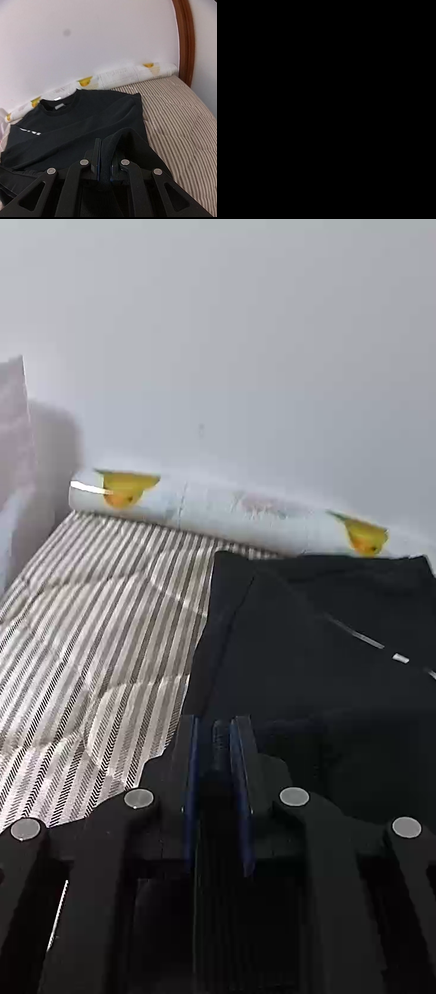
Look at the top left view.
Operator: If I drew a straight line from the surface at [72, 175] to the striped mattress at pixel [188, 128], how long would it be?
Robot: Straight line: 28.3 cm.
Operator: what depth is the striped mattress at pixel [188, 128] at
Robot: Around 21.6 cm.
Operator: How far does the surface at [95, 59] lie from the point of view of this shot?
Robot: Estimated at 37.8 cm.
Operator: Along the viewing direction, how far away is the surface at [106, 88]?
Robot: Somewhere near 39.8 cm.
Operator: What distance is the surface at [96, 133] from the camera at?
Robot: Its depth is about 20.2 cm.
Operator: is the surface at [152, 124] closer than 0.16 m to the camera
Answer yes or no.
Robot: no
